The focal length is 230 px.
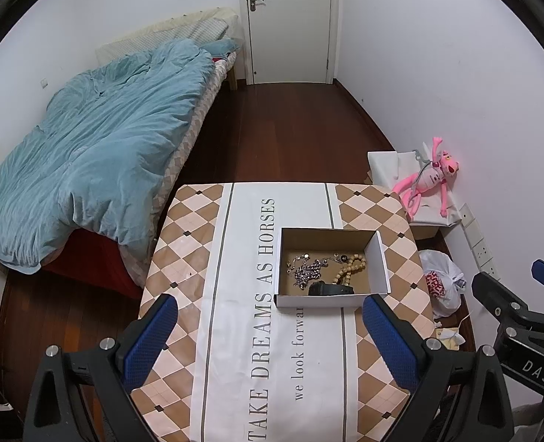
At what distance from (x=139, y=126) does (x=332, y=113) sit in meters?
1.615

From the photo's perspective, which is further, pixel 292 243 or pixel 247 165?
pixel 247 165

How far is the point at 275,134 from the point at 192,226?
1.206 m

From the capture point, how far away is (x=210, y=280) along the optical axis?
406mm

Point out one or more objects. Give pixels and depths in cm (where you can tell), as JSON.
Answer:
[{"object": "silver chain", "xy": [305, 270]}, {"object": "blue quilt", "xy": [91, 155], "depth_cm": 40.7}, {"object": "checkered cloth", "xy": [183, 317]}, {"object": "wooden bead bracelet", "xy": [350, 270]}, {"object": "black watch band", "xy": [328, 290]}, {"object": "closed door", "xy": [289, 29]}]

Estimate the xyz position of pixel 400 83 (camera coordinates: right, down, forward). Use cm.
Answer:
(76.0, -82.2, 100.7)

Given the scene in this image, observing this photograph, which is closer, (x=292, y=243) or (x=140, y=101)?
(x=292, y=243)

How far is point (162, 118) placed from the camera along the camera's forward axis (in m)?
0.595

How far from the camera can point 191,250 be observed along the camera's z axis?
44.5 cm

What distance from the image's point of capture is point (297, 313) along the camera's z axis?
0.367 metres

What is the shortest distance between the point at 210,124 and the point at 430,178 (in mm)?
1527

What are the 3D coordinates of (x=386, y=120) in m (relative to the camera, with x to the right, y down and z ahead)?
(0.775, -0.685, 1.297)

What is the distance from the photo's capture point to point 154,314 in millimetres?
85

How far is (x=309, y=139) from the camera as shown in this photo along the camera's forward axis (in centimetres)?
146.4

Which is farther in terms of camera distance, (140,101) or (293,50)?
(293,50)

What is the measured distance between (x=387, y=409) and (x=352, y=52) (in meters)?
2.286

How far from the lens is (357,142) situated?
1.459 meters

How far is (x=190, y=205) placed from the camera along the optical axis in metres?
0.519
